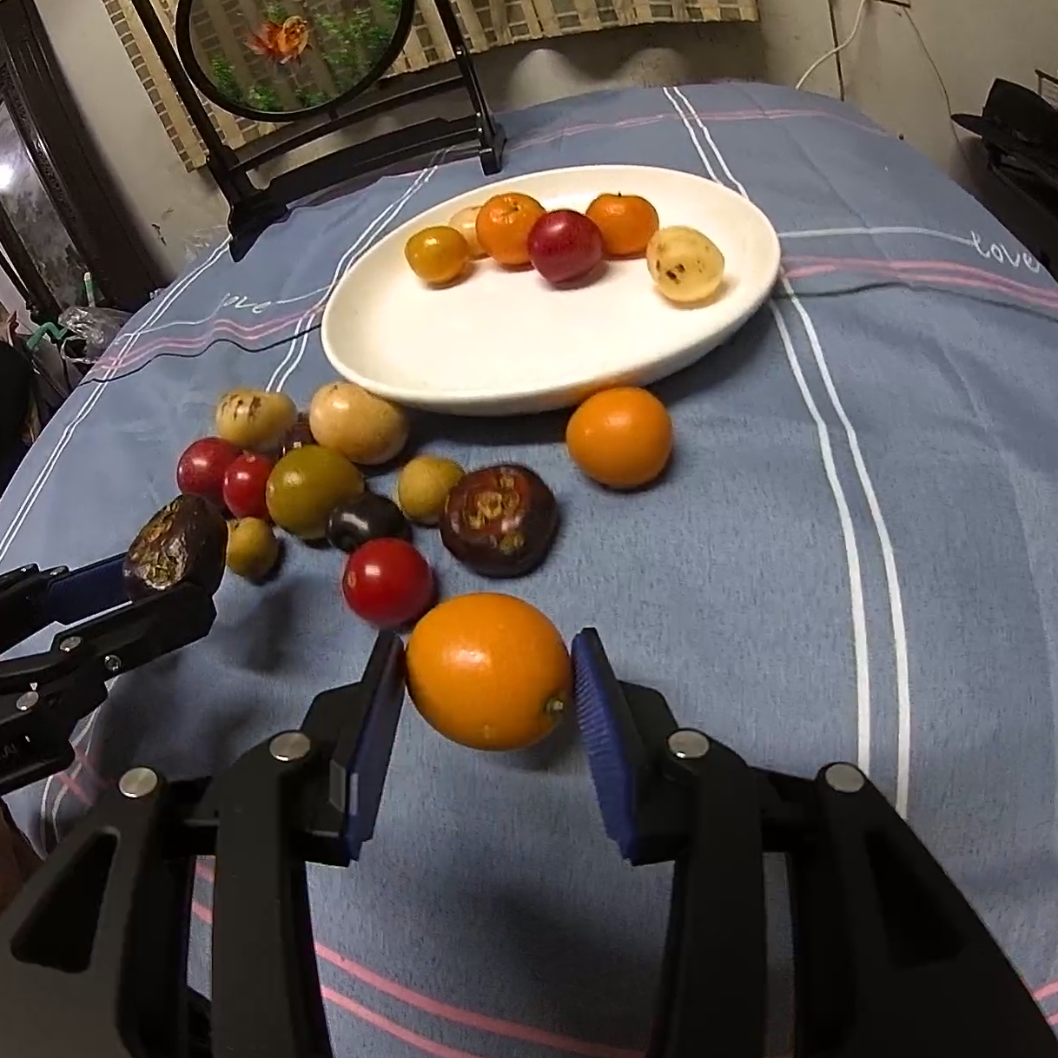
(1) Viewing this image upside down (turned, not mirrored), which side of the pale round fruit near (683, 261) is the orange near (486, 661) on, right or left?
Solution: right
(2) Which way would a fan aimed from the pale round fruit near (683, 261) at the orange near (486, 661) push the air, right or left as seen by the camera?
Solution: left
